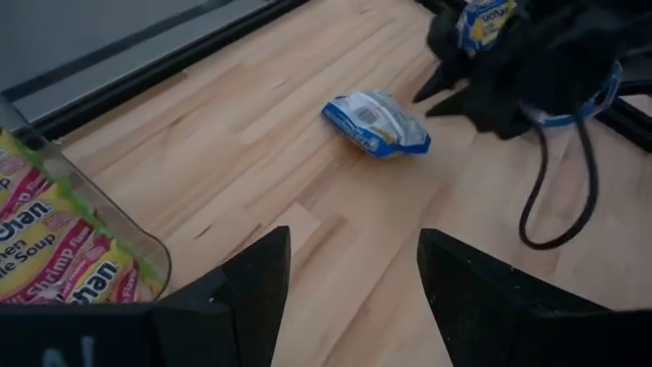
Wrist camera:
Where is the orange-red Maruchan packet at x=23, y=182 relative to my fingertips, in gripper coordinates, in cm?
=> 26.0 cm left; 3.3 cm down; 15.5 cm forward
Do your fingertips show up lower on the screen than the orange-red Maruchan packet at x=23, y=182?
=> yes
